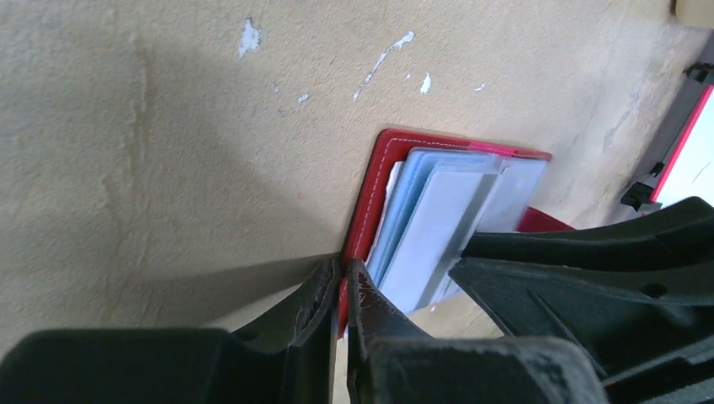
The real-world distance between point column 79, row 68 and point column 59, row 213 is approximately 1.3 inches.
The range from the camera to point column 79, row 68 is 2.8 inches.
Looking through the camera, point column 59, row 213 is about 3.2 inches away.
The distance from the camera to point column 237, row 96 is 3.7 inches.
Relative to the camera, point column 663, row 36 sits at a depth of 11.1 inches.
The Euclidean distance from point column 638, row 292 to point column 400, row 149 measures 4.4 inches.
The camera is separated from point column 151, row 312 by 4.3 inches.
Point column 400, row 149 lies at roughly 5.5 inches from the camera.
